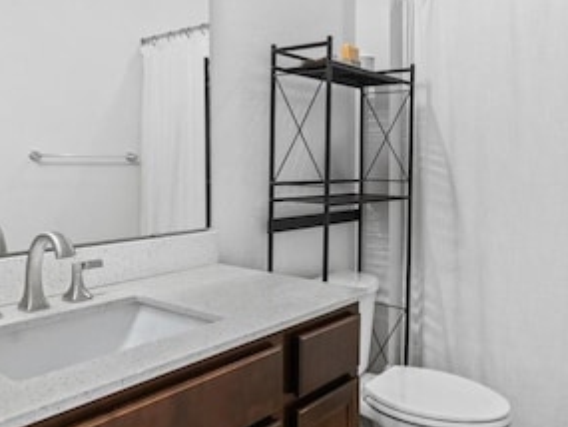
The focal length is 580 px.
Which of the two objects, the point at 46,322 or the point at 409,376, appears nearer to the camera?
the point at 46,322

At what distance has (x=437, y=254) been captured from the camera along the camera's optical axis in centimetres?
244

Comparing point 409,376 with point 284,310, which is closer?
point 284,310

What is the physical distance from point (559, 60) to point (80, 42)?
1.67 m

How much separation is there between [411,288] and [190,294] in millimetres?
1342

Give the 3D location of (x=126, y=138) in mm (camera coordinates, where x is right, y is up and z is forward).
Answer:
(-415, 201, 1526)

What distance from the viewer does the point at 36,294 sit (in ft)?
4.05

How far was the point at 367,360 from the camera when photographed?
237 centimetres

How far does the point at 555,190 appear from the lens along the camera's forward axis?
217 cm

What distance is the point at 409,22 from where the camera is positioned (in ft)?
7.93

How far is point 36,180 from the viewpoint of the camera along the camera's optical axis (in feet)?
4.42

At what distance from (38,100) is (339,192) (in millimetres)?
1323

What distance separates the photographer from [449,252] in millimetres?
2418

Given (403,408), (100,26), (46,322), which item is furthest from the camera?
(403,408)

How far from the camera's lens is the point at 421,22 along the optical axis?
238 cm

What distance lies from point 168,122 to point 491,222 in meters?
1.37

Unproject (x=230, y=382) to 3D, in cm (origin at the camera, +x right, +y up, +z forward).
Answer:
(-10, -31, 111)

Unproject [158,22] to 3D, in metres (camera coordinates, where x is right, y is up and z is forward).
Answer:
(-0.35, 0.53, 1.58)

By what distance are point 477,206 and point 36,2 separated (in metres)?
1.75

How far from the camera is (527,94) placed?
219 centimetres

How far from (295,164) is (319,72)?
13.5 inches

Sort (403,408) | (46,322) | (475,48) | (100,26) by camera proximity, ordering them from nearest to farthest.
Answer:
(46,322)
(100,26)
(403,408)
(475,48)

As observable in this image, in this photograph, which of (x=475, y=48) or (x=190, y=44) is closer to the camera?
(x=190, y=44)
